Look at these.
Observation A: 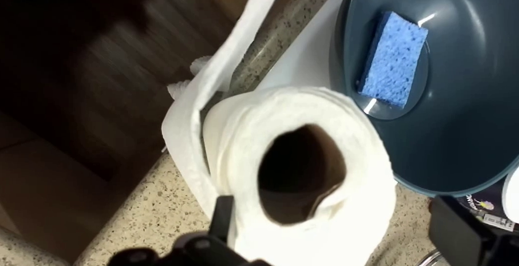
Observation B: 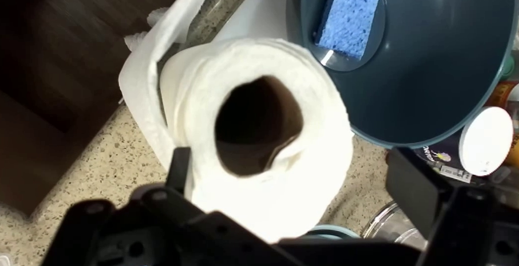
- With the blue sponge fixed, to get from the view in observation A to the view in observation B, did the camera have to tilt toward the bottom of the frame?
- yes
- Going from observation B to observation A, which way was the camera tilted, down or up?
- up
